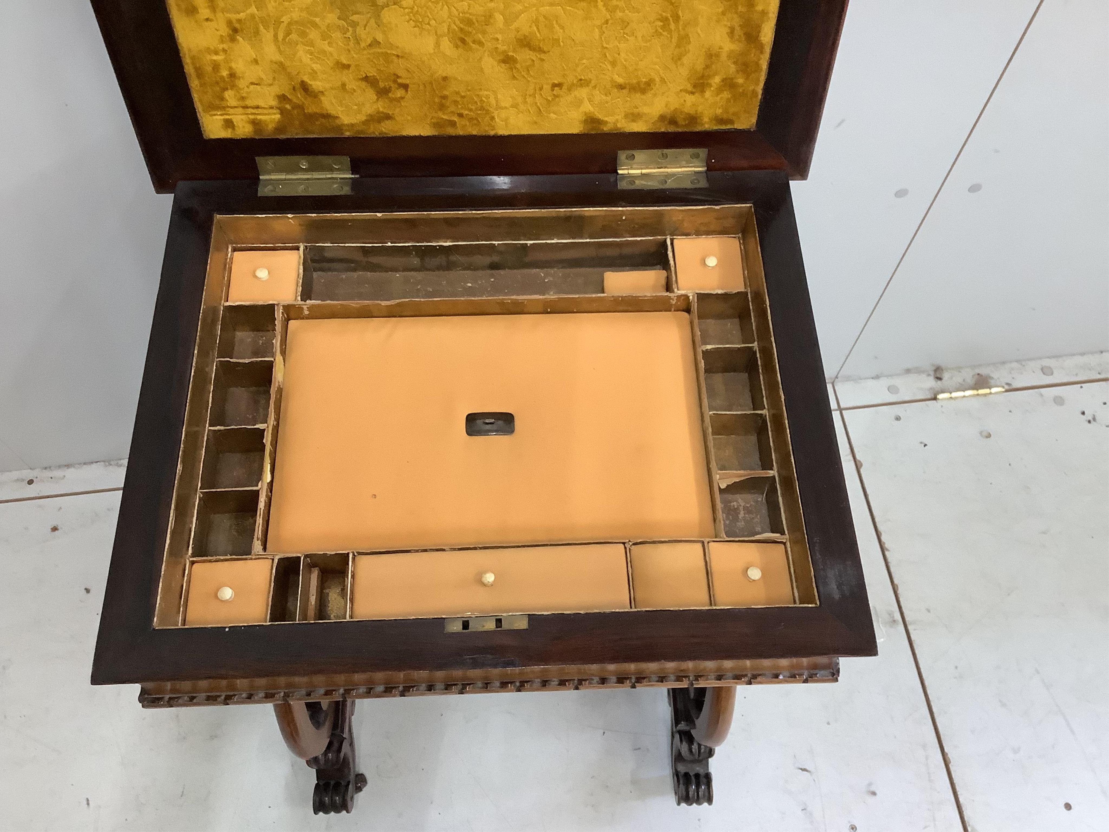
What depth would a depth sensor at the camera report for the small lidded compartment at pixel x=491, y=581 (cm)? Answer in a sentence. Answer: The distance between the lens and the small lidded compartment at pixel x=491, y=581 is 57.3 cm.
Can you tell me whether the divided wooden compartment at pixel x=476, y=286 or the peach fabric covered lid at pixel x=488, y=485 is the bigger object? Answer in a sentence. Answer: Between the peach fabric covered lid at pixel x=488, y=485 and the divided wooden compartment at pixel x=476, y=286, the bigger item is the divided wooden compartment.
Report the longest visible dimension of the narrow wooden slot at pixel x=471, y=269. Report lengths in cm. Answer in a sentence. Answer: In real life, the narrow wooden slot at pixel x=471, y=269 is about 25.1 cm long.
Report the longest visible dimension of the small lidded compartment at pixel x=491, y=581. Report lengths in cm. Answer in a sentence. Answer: Lengthwise, the small lidded compartment at pixel x=491, y=581 comes in at around 15.8 cm.
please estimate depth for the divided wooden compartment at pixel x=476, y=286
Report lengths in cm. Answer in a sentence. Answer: The z-distance from the camera to the divided wooden compartment at pixel x=476, y=286 is 68.2 cm.
